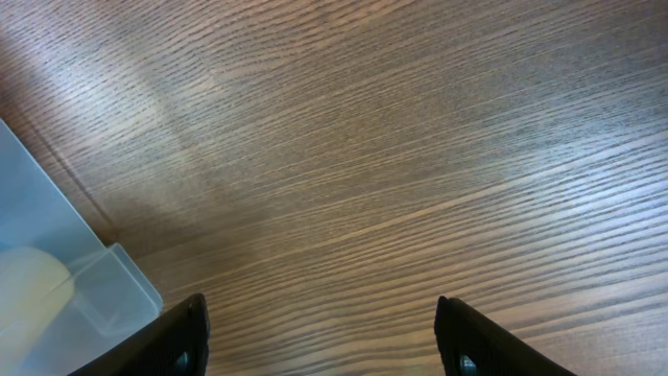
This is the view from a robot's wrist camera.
the container at [52, 245] lateral position vs fingertips (mm; positive means left): 210
axial distance tip to the container at [52, 245] (mm): 137
